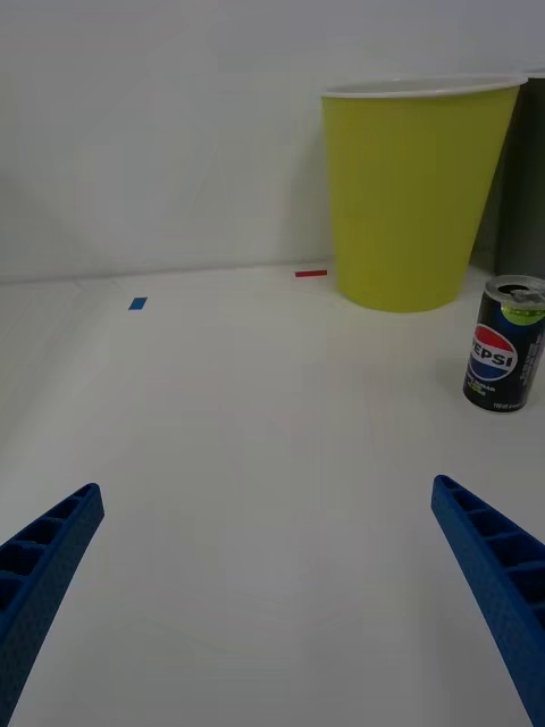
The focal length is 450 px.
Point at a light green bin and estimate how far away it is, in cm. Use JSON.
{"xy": [414, 194], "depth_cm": 44.9}
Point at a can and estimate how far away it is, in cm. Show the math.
Pixel: (504, 358)
Opposite edges: (494, 411), (522, 275)
Span in the image = sqrt((522 - 494)^2 + (411 - 275)^2) = 139 px
True span ≈ 11.4 cm
Distance = focal length * true span / span in the image = 450 * 11.4 / 139 = 36.9 cm
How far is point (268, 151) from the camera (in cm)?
59.2
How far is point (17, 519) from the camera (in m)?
0.32
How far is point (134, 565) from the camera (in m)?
0.28
